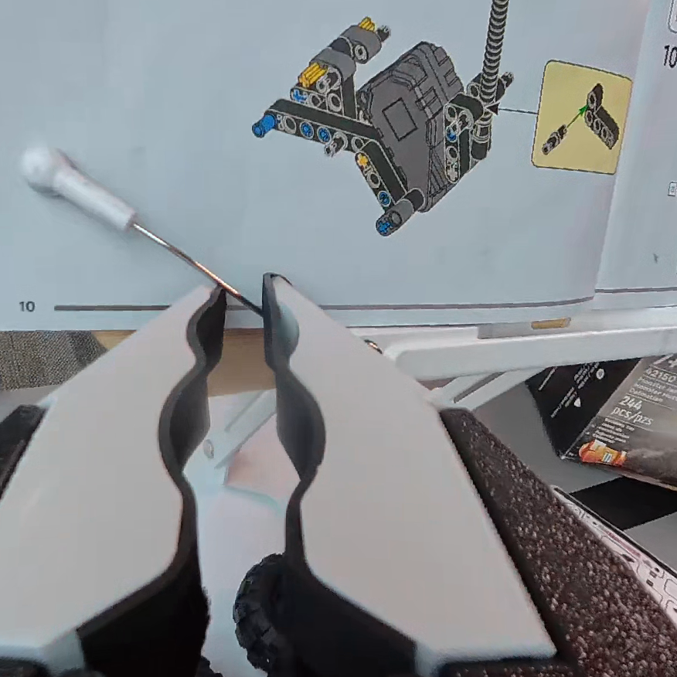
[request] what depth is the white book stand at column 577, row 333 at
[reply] 214 mm
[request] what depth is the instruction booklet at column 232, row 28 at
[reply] 135 mm
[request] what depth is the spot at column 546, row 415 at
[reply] 468 mm
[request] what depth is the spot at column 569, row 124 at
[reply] 195 mm
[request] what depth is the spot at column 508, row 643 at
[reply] 67 mm
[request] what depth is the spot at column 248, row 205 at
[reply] 145 mm
